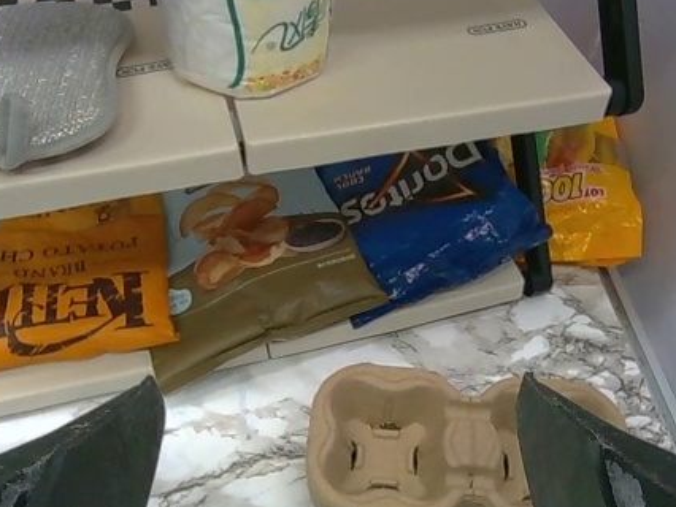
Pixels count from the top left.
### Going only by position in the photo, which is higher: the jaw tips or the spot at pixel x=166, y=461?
The jaw tips.

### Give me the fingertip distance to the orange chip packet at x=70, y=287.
40.6 cm.

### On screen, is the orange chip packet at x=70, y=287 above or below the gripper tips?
Above.

